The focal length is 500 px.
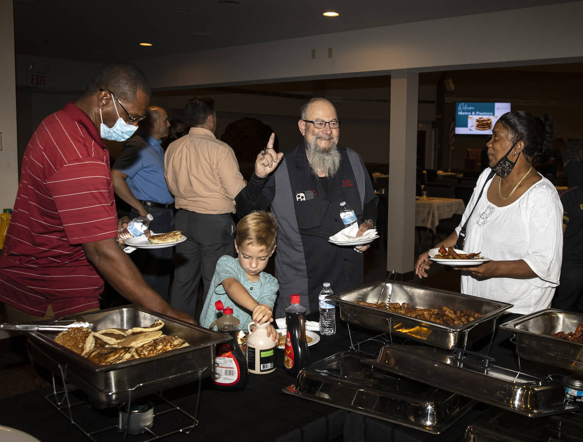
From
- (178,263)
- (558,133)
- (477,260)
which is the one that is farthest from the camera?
(558,133)

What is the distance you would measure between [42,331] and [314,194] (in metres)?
1.55

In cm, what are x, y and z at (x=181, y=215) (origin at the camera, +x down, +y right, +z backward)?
(-4, -83, -379)

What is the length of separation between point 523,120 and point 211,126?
2355 mm

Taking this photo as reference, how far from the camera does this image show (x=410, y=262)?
20.2 ft

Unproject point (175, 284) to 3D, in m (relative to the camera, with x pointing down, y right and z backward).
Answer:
(0.49, -0.89, -3.86)

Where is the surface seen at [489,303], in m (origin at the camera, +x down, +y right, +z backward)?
(0.28, 0.68, -1.72)

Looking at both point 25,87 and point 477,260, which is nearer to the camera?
point 477,260

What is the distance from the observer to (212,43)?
6902 mm

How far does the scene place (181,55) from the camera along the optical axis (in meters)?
7.79

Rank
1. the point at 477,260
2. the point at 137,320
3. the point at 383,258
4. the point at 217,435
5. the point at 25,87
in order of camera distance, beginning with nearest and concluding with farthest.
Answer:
the point at 217,435, the point at 137,320, the point at 477,260, the point at 383,258, the point at 25,87

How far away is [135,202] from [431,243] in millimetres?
5418

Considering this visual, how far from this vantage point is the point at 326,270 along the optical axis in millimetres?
2498

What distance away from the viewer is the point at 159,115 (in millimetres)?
4059

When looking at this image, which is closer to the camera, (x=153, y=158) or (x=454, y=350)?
(x=454, y=350)

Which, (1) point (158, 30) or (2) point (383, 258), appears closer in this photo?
(1) point (158, 30)

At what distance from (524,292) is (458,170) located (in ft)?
40.1

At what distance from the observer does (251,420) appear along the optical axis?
123cm

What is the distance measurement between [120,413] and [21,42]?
7.58 m

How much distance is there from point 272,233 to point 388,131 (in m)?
14.2

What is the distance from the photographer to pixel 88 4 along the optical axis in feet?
16.4

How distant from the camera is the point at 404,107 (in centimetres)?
593

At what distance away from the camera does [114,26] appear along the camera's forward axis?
19.7 ft
